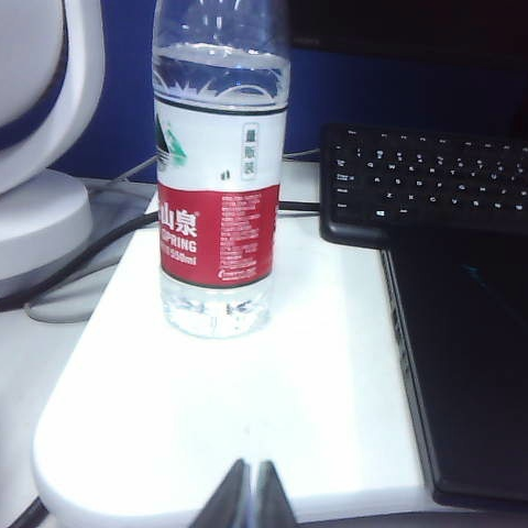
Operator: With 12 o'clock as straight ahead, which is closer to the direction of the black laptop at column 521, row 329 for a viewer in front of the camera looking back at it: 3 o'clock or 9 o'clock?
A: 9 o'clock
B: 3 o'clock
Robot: A
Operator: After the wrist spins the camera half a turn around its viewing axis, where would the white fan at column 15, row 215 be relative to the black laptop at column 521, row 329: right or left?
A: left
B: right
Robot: B
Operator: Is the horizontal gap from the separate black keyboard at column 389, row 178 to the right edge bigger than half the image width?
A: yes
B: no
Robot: B
